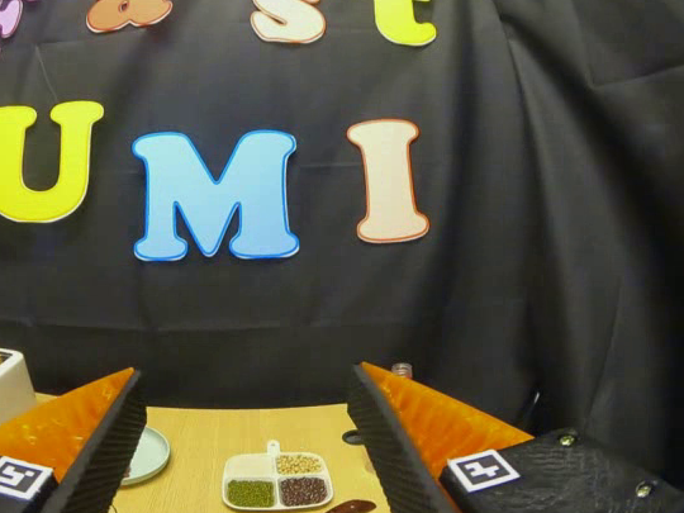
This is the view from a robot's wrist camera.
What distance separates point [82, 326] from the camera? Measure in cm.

74.4 cm

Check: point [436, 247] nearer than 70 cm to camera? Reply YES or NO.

NO

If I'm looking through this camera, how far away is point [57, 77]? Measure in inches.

26.7 in

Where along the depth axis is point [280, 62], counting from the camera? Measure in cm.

81.6 cm

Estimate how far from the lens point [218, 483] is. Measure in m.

0.510 m

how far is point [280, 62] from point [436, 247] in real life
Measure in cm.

59.2 cm

